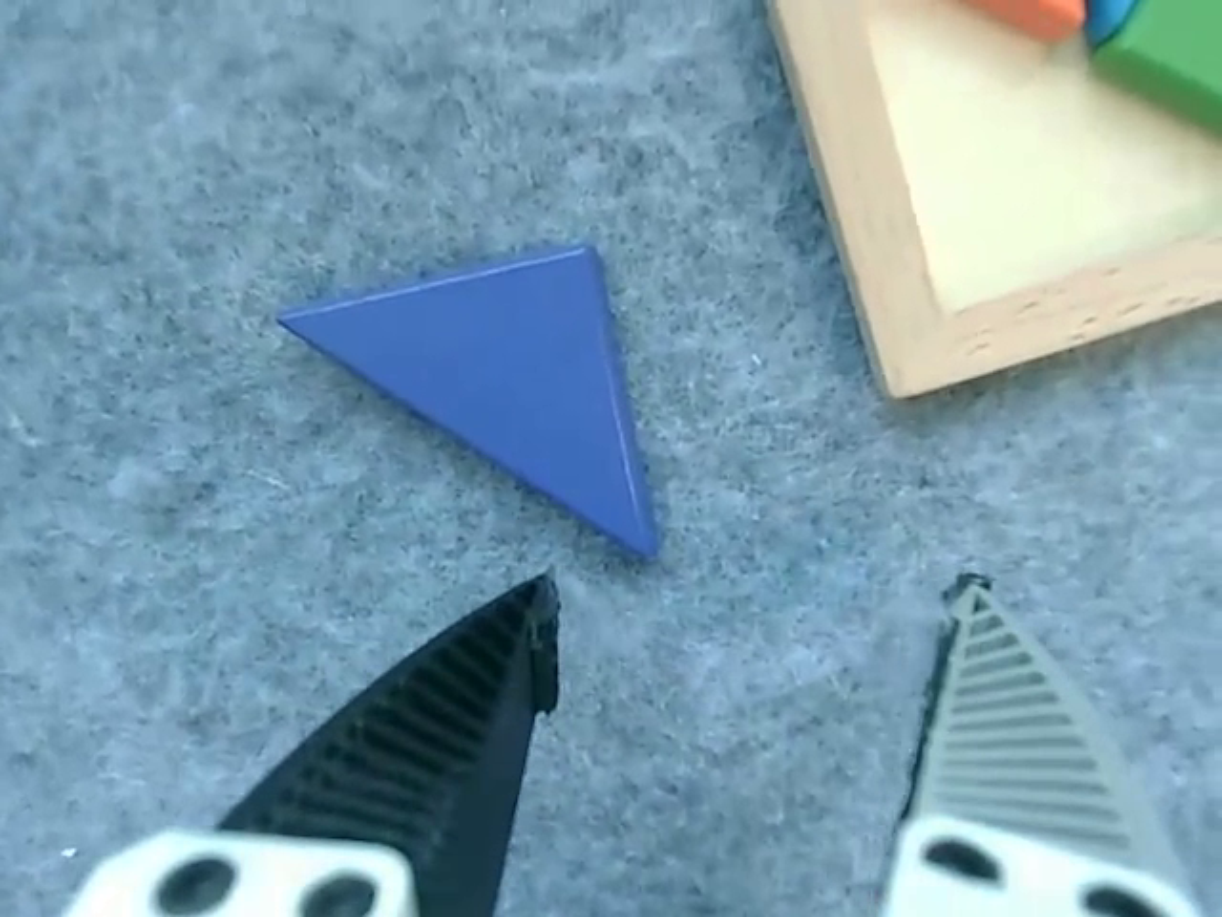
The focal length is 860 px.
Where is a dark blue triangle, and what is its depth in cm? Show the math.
Pixel: (506, 383)
Opposite edges: (465, 440), (589, 247)
Size in pixels = √((589 − 465)² + (440 − 247)²) = 229 px
True size ≈ 3.2 cm
Distance from the camera = focal length × true size ÷ size in pixels = 860 × 3.2 ÷ 229 = 12.0 cm
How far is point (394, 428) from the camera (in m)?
0.132
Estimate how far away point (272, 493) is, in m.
0.136
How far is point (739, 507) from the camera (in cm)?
12.9
